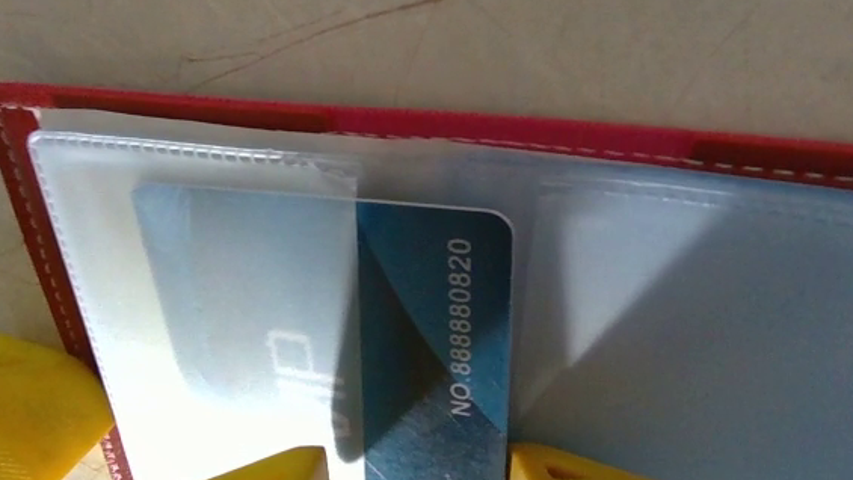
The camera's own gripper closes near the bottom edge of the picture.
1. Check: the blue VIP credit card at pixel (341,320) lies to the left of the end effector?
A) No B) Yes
B)
